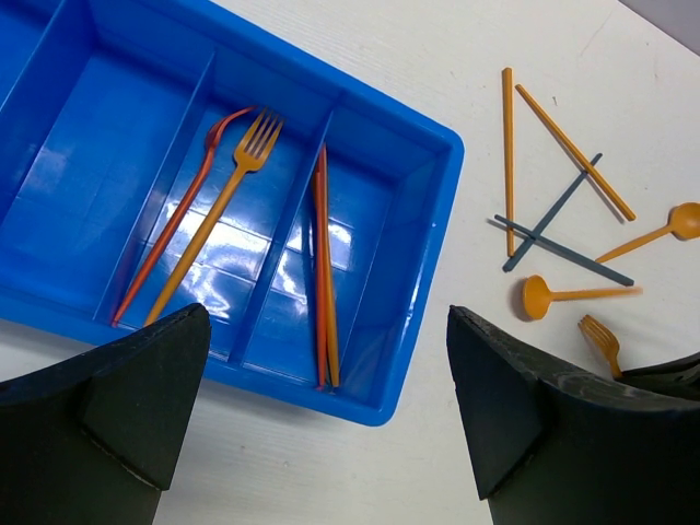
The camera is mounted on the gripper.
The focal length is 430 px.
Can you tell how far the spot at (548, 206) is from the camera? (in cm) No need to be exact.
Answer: 42
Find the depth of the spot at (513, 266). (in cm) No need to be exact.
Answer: 39
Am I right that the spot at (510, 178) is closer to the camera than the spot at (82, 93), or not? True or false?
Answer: False.
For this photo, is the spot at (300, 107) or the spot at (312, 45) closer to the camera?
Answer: spot at (300, 107)
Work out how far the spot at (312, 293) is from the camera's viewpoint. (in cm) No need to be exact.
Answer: 33
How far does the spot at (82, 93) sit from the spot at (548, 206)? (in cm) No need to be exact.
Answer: 41
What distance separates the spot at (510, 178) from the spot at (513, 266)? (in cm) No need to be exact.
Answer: 8
